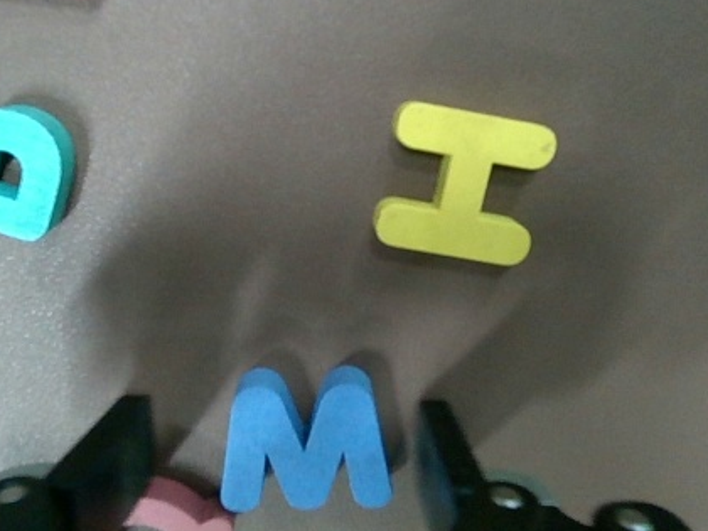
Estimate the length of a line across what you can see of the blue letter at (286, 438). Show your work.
Actual size ~ 3.4 cm
Endpoints: (227, 440), (379, 435)
Apparent size = sqrt((379 - 227)**2 + (440 - 435)**2) = 152 px
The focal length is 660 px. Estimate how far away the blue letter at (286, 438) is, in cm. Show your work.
Distance from the camera = focal length * actual size / apparent size = 660 * 3.4 / 152 = 14.8 cm
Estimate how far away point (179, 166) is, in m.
0.136
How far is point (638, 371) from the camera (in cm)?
14.7
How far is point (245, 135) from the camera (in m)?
0.134
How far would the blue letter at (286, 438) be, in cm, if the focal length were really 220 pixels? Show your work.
Distance from the camera = focal length * actual size / apparent size = 220 * 3.4 / 152 = 4.9 cm
